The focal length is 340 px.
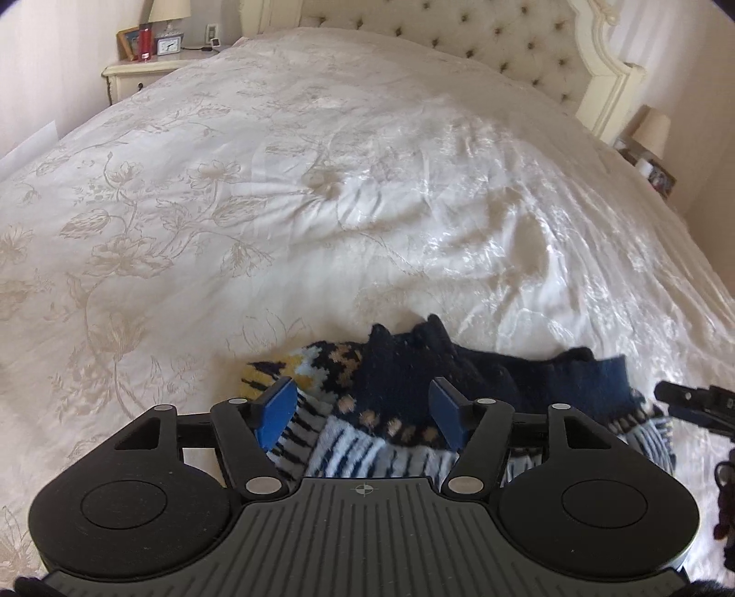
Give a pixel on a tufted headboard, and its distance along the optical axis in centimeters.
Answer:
(505, 36), 96.4 centimeters

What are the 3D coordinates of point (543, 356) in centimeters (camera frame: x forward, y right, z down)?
(29.1, 17.2, 4.9)

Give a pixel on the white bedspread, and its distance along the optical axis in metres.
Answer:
(275, 184), 0.357 metres

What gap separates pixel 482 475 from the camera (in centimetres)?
6.3

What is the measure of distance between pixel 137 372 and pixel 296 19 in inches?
57.35

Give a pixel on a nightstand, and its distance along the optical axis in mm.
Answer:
[138, 73], 905 mm

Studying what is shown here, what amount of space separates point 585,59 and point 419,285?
1.533 metres

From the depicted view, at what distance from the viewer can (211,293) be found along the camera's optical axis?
0.249 meters

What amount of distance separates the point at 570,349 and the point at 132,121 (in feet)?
2.203

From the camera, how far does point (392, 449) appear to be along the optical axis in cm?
19.1

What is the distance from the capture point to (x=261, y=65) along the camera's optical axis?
0.662 meters

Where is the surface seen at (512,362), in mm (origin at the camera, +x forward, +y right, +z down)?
(277, 132, 50)

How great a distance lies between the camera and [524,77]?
1.084 m

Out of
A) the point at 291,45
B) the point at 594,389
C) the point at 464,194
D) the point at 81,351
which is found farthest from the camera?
the point at 291,45

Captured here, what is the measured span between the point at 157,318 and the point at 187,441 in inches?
7.06

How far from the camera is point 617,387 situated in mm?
259

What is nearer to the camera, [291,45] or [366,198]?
[366,198]

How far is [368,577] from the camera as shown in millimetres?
40

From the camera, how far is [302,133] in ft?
1.509

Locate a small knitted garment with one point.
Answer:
(399, 381)

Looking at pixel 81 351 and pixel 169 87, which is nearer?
pixel 81 351
